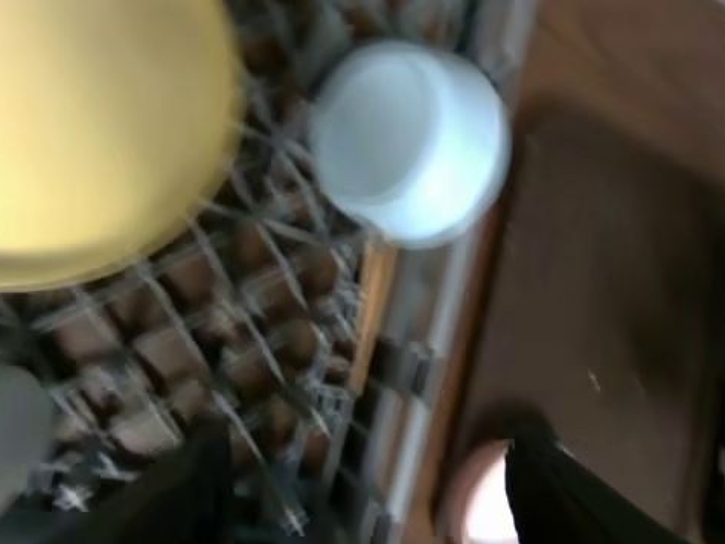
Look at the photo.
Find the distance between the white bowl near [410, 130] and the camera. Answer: 0.262 meters.
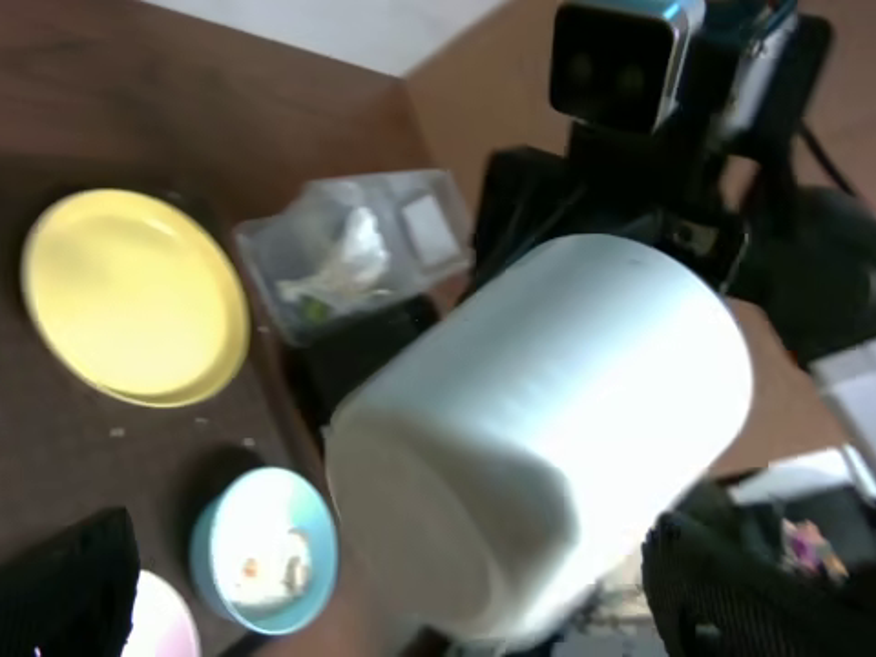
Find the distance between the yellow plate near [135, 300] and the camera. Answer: 0.481 meters.
